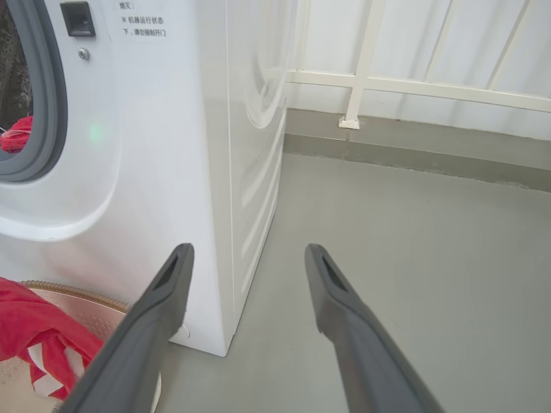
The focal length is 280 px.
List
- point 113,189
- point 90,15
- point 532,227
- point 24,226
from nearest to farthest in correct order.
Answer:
point 90,15 < point 113,189 < point 24,226 < point 532,227

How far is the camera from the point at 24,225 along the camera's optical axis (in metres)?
0.323

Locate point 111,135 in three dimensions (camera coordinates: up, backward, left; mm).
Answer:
(60, -220, 138)

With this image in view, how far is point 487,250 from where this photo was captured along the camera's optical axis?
0.674 metres

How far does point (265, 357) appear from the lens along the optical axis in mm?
449

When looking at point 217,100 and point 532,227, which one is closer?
point 217,100

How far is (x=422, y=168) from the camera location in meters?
0.916

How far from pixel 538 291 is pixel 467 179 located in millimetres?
383

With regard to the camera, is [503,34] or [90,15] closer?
[90,15]

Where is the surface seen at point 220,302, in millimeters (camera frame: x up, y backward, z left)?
(-111, -319, 64)

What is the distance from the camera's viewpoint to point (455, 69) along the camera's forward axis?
0.908 metres

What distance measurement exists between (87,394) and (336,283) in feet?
0.218

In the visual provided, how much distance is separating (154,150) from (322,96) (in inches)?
35.05

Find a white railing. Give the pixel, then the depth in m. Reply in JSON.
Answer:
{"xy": [435, 91], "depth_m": 0.898}

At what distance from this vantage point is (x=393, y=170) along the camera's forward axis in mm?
899

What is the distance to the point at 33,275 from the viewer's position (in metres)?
0.382

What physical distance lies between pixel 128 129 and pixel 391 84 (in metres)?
0.897

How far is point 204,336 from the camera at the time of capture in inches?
15.09
